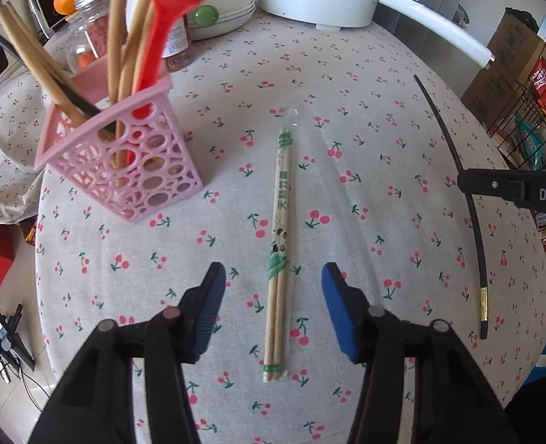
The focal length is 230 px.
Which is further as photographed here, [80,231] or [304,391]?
[80,231]

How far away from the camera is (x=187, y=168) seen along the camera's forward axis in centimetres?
13.4

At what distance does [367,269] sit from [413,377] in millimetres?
96

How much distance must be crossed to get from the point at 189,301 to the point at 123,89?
0.109m

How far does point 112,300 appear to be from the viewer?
133 mm

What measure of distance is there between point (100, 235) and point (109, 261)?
2.6 cm

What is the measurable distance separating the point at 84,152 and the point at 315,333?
16.3cm

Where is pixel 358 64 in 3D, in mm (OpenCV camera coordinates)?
(113, -205, 234)

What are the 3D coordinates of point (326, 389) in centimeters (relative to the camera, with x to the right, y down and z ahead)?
(3.4, 10.9, 11.8)

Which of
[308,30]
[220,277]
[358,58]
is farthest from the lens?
[308,30]

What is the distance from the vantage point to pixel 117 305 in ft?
0.432

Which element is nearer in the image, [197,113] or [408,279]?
[408,279]

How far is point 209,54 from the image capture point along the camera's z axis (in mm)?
227

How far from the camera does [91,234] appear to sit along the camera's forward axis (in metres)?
0.148

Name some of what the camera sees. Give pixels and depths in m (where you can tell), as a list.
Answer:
- cherry-print tablecloth [376, 133]: 0.191 m
- red plastic spoon [163, 24]
- wrapped bamboo chopsticks [279, 252]: 0.145 m
- pink perforated basket [132, 170]: 0.110 m

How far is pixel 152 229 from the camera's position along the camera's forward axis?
153 millimetres

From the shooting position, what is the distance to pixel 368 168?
175 mm

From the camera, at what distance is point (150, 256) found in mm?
146
